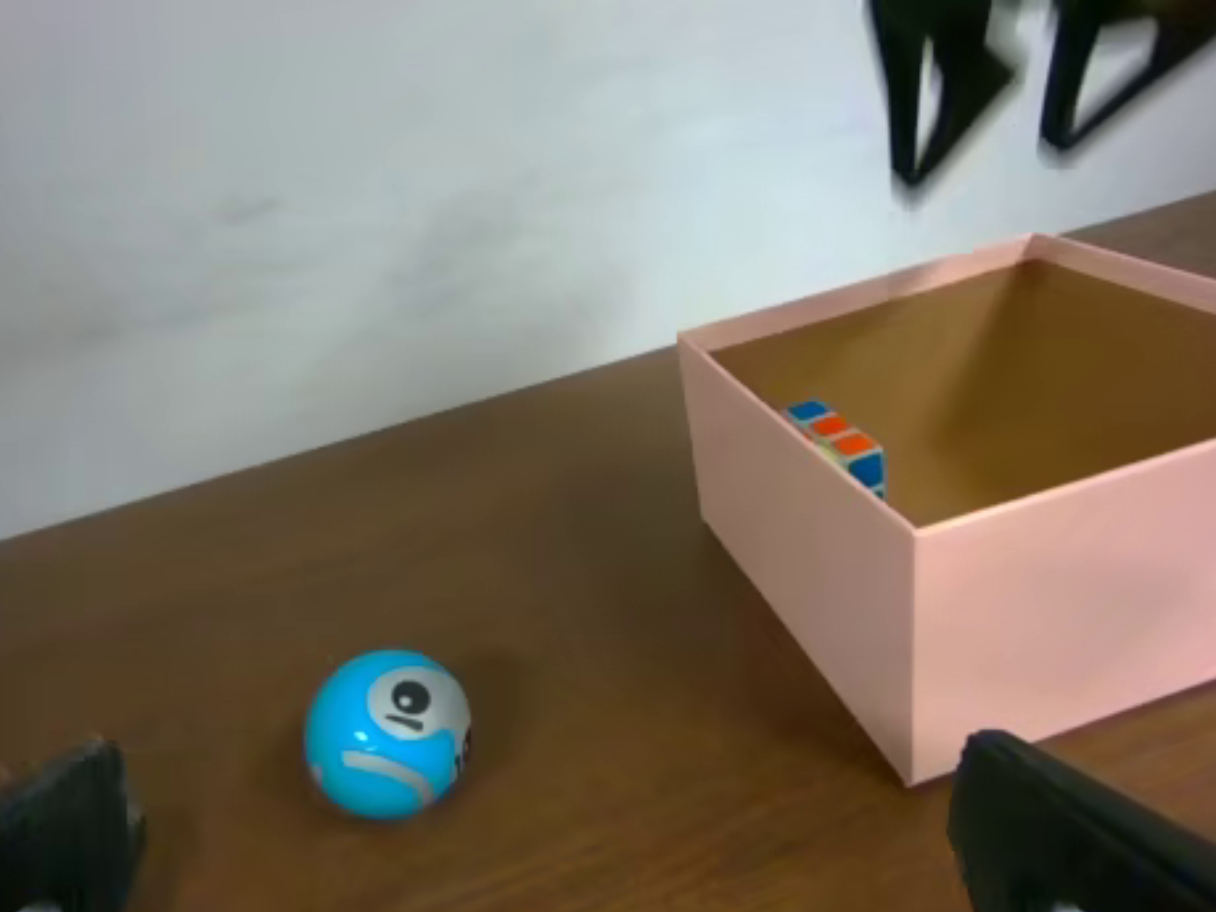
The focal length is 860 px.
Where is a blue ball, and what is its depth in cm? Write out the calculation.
Location: (387, 712)
Edges: (387, 651), (387, 818)
Size in the image = 818 - 651 = 167 px
Physical size ≈ 5.6 cm
Distance from the camera = focal length × physical size / size in the image = 860 × 5.6 / 167 = 28.8 cm
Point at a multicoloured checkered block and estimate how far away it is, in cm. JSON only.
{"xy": [863, 450], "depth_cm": 36.5}
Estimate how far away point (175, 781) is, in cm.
35.7
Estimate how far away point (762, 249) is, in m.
0.629
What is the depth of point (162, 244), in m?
0.536
